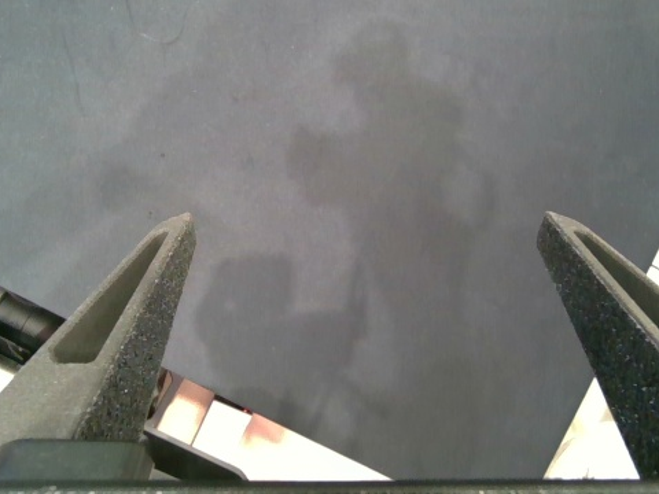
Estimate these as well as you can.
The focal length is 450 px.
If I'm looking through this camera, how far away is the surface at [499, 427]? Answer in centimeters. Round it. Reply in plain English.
Estimated at 38 centimetres.

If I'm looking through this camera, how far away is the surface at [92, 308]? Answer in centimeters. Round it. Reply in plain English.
Estimated at 9 centimetres.

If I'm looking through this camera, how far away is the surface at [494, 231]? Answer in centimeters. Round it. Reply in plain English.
Estimated at 38 centimetres.

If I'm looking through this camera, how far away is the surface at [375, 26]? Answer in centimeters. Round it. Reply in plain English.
Estimated at 36 centimetres.

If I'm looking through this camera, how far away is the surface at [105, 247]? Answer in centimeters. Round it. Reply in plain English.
Estimated at 33 centimetres.

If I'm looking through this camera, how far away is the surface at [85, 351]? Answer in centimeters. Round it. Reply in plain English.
Estimated at 8 centimetres.

